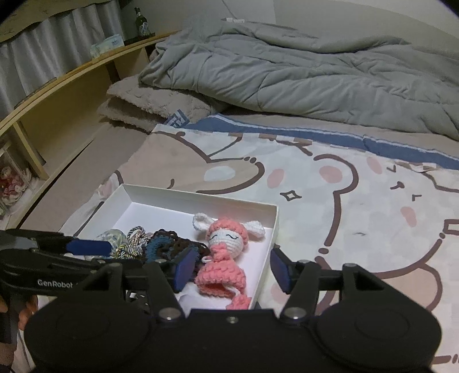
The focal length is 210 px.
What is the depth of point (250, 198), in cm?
36.6
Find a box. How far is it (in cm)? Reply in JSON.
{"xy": [155, 209], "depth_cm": 38.7}
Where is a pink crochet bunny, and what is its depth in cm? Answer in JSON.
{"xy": [227, 236], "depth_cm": 25.9}
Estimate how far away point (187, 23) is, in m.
0.893
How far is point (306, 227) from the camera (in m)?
0.302
